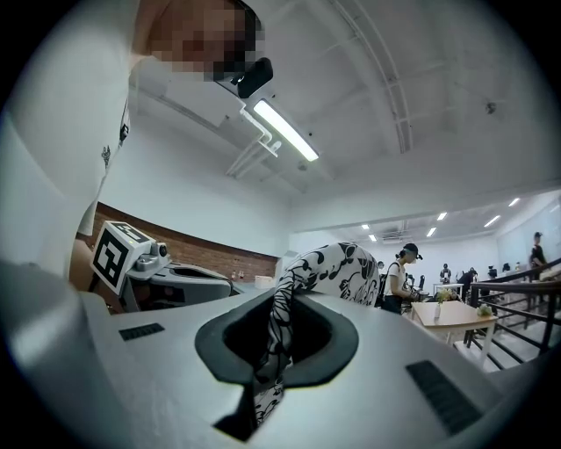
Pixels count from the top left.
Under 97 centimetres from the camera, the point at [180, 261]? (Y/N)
N
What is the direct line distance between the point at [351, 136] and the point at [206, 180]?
282 centimetres
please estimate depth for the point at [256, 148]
185 centimetres
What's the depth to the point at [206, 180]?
228 centimetres
